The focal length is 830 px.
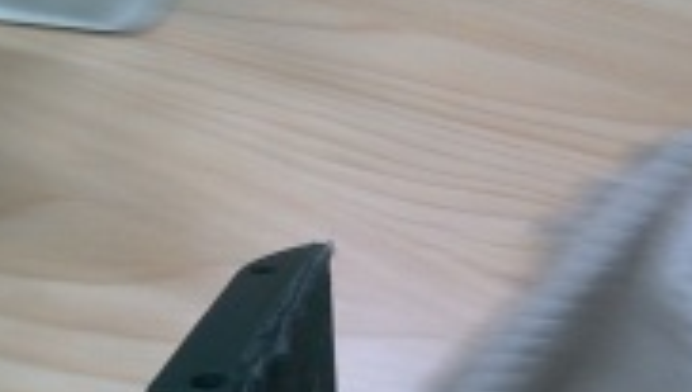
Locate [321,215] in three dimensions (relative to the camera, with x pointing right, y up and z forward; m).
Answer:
(-0.005, -0.005, 0.215)

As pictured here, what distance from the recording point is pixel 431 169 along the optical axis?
0.725 ft

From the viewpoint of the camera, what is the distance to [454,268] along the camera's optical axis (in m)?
0.199

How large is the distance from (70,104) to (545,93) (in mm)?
136

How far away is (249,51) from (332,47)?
0.082 ft

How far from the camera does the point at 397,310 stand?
0.194 meters

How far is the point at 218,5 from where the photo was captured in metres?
0.278

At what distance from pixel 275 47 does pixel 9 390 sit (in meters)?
0.123

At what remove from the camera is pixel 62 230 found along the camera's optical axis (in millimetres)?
223

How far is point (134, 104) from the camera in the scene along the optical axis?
252mm

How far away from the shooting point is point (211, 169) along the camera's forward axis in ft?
0.757

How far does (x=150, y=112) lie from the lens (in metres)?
0.249

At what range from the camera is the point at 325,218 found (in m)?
0.214

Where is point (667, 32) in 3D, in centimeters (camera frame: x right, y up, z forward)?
(9.8, 5.0, 24.7)

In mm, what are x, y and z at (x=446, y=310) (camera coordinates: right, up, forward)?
(24, -27, 192)
